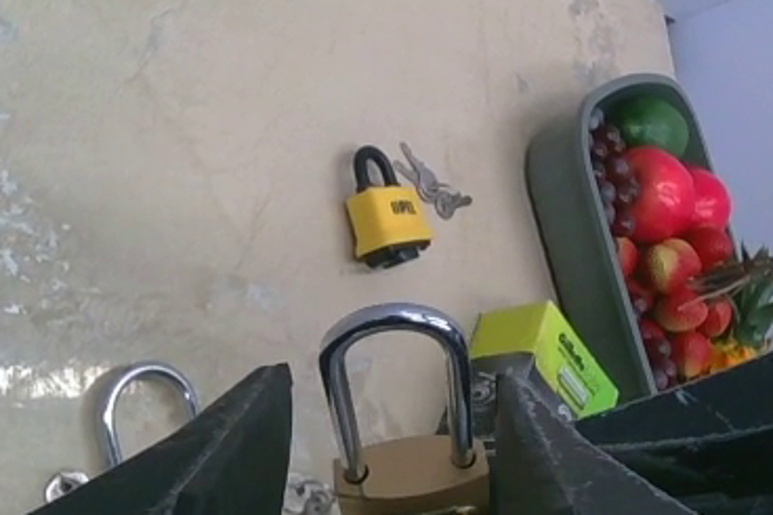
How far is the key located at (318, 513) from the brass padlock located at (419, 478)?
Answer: I'd say 26.2 centimetres.
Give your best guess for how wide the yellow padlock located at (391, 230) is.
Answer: 4.4 centimetres or so.
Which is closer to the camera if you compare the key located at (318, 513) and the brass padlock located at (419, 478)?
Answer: Should be the brass padlock.
